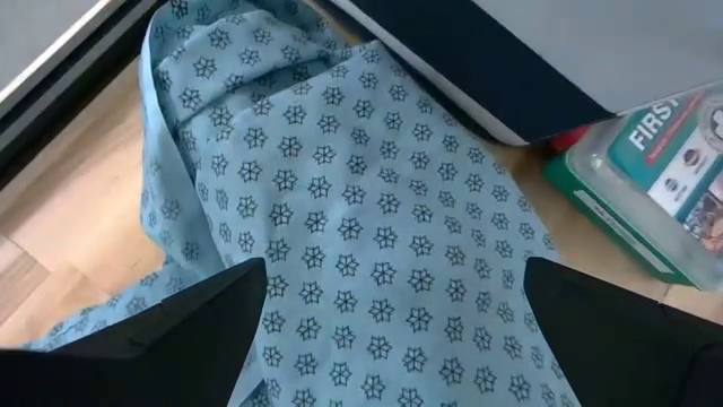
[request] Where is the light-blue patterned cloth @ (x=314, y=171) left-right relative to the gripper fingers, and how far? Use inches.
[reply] left: 1.3
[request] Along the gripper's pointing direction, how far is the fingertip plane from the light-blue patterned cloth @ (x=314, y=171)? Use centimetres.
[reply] 5.7
